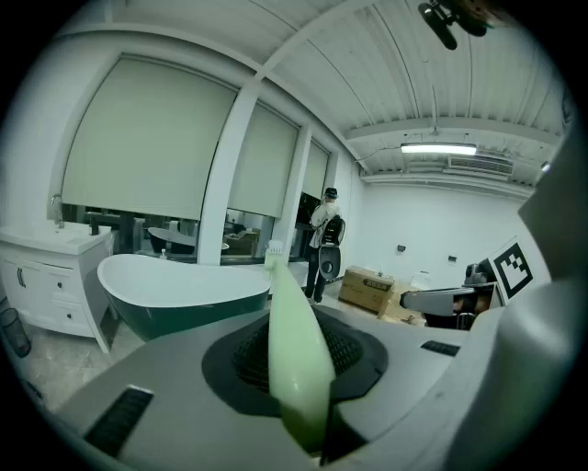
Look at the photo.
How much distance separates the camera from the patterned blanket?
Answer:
not in frame
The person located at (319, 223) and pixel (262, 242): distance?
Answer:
0.87 meters
